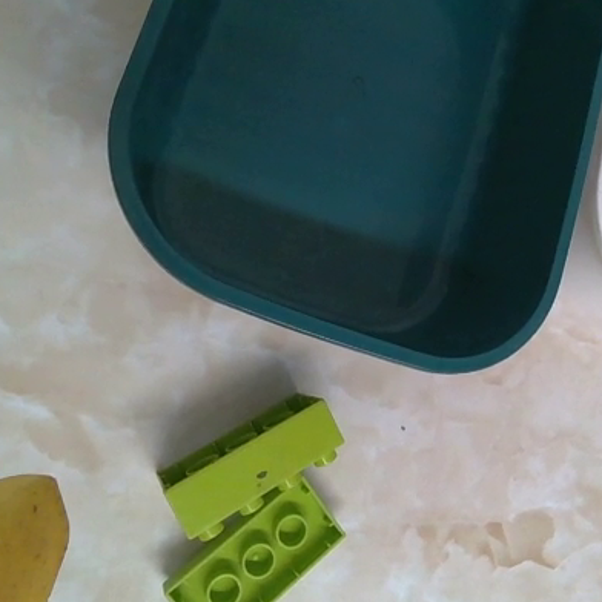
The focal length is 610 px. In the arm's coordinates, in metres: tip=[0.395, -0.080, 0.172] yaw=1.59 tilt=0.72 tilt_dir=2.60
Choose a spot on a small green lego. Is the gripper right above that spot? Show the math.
Small green lego: pixel (246, 568)
Going straight down, the gripper lands at: (194, 427)
Offset right in the image: about 0.020 m
Offset up in the image: about -0.052 m
Image right, in the arm's axes = (cos(yaw), sin(yaw)) = (cos(1.59), sin(1.59)) = (-0.019, 1.000)
Image up, in the arm's axes = (-sin(yaw), cos(yaw)) = (-1.000, -0.019)
Move = offset right * image right + offset up * image up = 0.020 * (-0.019, 1.000) + (-0.052) * (-1.000, -0.019) = (0.052, 0.021) m
Goal = tip + move = (0.395, -0.080) + (0.052, 0.021) = (0.447, -0.059) m
Distance to move = sqrt(0.052^2 + 0.021^2) = 0.056 m
Lined up (within 0.02 m)? 0.056 >= 0.02, so no
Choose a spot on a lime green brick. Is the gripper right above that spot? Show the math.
Lime green brick: pixel (220, 481)
Going straight down, the gripper lands at: (194, 427)
Offset right in the image: about 0.005 m
Offset up in the image: about -0.016 m
Image right, in the arm's axes = (cos(yaw), sin(yaw)) = (cos(1.59), sin(1.59)) = (-0.019, 1.000)
Image up, in the arm's axes = (-sin(yaw), cos(yaw)) = (-1.000, -0.019)
Move = offset right * image right + offset up * image up = 0.005 * (-0.019, 1.000) + (-0.016) * (-1.000, -0.019) = (0.016, 0.005) m
Goal = tip + move = (0.395, -0.080) + (0.016, 0.005) = (0.411, -0.075) m
Distance to move = sqrt(0.016^2 + 0.005^2) = 0.017 m
Lined up (within 0.02 m)? 0.017 < 0.02, so yes
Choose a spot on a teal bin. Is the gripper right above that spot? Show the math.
Teal bin: pixel (357, 109)
Going straight down, the gripper lands at: (194, 427)
Offset right in the image: about 0.065 m
Offset up in the image: about 0.139 m
Image right, in the arm's axes = (cos(yaw), sin(yaw)) = (cos(1.59), sin(1.59)) = (-0.019, 1.000)
Image up, in the arm's axes = (-sin(yaw), cos(yaw)) = (-1.000, -0.019)
Move = offset right * image right + offset up * image up = 0.065 * (-0.019, 1.000) + 0.139 * (-1.000, -0.019) = (-0.140, 0.062) m
Goal = tip + move = (0.395, -0.080) + (-0.140, 0.062) = (0.255, -0.018) m
Distance to move = sqrt((-0.140)^2 + 0.062^2) = 0.153 m
Lined up (within 0.02 m)? 0.153 >= 0.02, so no
